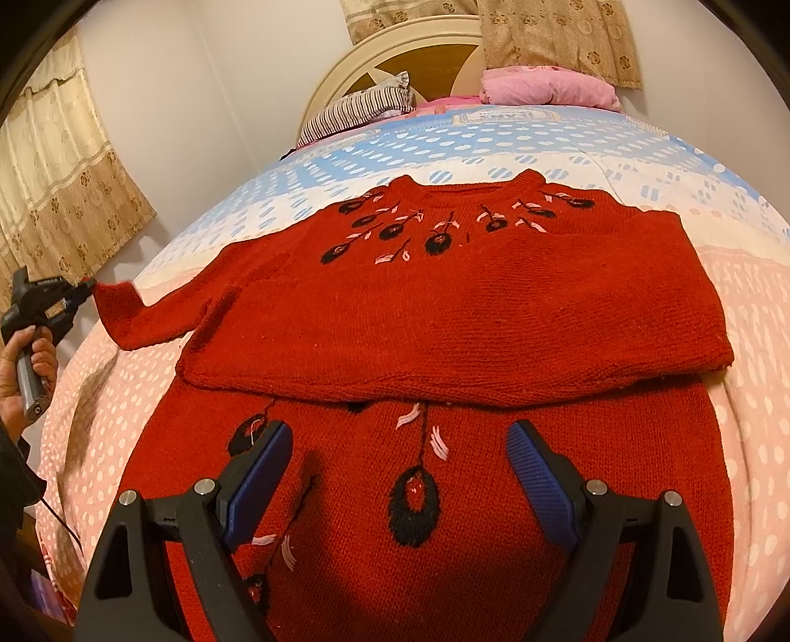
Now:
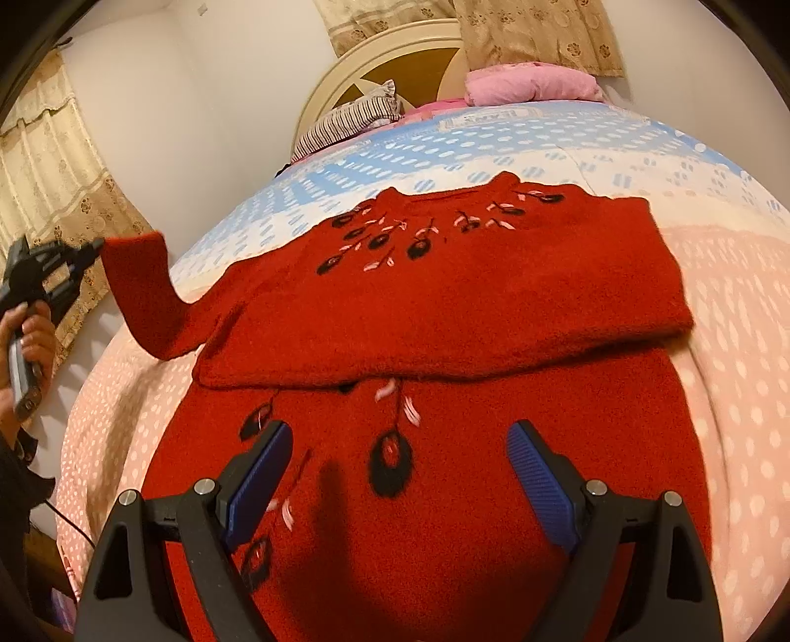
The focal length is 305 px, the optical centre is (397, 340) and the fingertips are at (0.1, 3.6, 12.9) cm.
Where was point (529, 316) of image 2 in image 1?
[570, 336]
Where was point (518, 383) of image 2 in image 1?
[557, 413]
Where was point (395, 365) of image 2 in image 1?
[416, 383]
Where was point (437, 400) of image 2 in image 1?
[467, 430]
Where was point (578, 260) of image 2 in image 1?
[617, 274]
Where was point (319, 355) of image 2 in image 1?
[323, 361]
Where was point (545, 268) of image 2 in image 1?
[583, 280]
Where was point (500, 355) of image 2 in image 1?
[541, 381]
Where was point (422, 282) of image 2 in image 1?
[444, 282]
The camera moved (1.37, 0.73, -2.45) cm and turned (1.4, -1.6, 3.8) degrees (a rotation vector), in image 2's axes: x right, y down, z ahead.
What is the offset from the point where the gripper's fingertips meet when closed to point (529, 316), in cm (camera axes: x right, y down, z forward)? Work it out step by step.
In image 1: (570, 336)
Lens distortion: too large to triangulate
Depth by eye ≈ 13.9 cm
Right of the camera ≈ 6.4 cm
Down from the camera ≈ -1.2 cm
Offset = (right, down, depth) − fingertips = (6.4, -1.2, 13.9) − (0.1, 3.6, 12.9) = (6.3, -4.8, 1.0) cm
Between the fingers? no
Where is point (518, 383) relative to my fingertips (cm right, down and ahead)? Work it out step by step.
In image 1: (557, 413)
Lens distortion: too large to triangulate
Depth by eye ≈ 12.8 cm
Right of the camera ≈ 5.4 cm
Down from the camera ≈ 1.9 cm
Offset = (right, down, depth) − fingertips = (5.4, 1.9, 12.8) − (0.1, 3.6, 12.9) = (5.3, -1.7, -0.1) cm
Between the fingers? no
